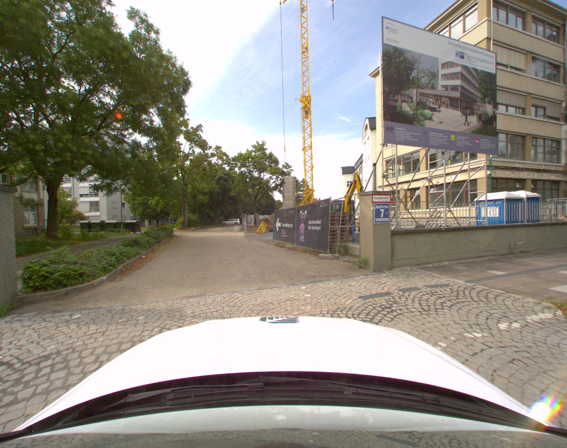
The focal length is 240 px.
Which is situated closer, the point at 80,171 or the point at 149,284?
the point at 149,284

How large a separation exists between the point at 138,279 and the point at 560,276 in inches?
390

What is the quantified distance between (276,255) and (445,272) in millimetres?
5435

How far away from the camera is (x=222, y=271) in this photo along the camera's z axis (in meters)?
6.78

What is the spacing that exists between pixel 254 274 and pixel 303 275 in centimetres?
133

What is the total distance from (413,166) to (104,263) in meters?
31.4

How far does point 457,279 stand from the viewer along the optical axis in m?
5.58

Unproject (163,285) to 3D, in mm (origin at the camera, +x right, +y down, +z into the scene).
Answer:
(-2700, 1365, 5323)

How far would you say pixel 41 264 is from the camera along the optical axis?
4.32 meters

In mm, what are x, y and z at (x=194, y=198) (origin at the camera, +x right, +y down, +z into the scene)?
(-13147, -3727, 35023)

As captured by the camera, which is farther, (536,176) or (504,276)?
(536,176)

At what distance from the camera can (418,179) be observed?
93.0 ft

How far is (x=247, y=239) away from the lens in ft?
57.8

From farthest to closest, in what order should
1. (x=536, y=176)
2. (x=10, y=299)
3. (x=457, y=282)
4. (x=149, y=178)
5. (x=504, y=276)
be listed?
(x=536, y=176) > (x=149, y=178) > (x=504, y=276) > (x=457, y=282) > (x=10, y=299)

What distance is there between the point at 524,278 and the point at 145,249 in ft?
38.8

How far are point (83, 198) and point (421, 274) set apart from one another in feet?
209

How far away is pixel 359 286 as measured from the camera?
5.01m

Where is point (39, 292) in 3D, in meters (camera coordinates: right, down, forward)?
(-4.37, 1.21, 4.16)

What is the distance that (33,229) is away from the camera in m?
24.1

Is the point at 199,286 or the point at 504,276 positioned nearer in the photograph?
the point at 199,286

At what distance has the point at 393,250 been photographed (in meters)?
6.40

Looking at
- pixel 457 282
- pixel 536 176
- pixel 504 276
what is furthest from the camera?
pixel 536 176

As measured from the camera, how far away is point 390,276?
5846mm
